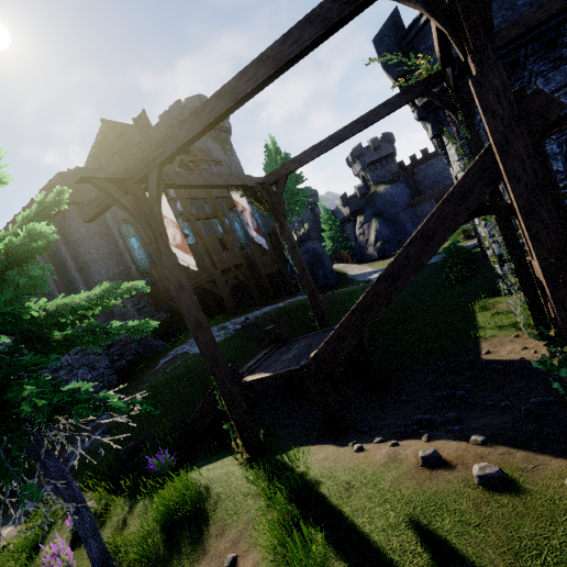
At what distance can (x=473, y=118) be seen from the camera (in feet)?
30.7

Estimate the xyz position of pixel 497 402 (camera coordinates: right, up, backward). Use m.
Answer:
(4.37, -2.45, -7.05)

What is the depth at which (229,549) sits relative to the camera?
5.29m

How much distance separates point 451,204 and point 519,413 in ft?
12.5

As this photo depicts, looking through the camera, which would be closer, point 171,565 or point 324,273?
point 171,565

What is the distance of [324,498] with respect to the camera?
5.03 metres

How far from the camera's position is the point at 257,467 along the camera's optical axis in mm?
6381

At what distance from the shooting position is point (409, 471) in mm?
4840

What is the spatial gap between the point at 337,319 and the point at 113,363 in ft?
42.1

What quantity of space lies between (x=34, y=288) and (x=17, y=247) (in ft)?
2.10

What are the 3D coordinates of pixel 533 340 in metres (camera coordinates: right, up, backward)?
(7.14, -1.63, -9.93)

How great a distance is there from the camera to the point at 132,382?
57.1 ft

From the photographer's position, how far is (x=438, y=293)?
19.2m

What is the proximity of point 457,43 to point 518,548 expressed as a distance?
575 centimetres

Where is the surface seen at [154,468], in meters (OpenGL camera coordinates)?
(-3.32, -4.78, -8.86)

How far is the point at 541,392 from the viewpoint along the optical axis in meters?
6.92

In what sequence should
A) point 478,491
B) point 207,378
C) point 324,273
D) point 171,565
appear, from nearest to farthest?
point 478,491 → point 171,565 → point 207,378 → point 324,273

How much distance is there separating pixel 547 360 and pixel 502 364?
5.09 metres

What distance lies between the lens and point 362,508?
4548mm

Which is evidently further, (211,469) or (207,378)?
(207,378)

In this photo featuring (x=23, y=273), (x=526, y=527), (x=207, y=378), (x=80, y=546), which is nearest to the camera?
(x=526, y=527)

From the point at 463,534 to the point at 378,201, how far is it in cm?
5520

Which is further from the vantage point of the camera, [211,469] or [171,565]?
[211,469]
